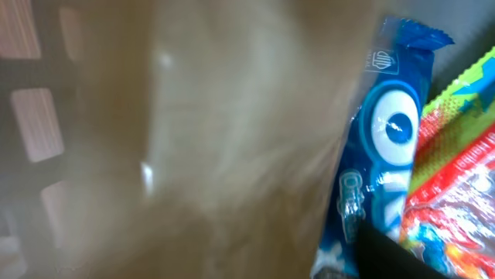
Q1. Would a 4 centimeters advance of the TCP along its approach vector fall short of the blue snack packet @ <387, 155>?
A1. no

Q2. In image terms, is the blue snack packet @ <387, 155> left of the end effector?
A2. no

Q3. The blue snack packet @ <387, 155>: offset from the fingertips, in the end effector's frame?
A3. right: 5.6 centimeters, up: 2.3 centimeters, forward: 1.7 centimeters

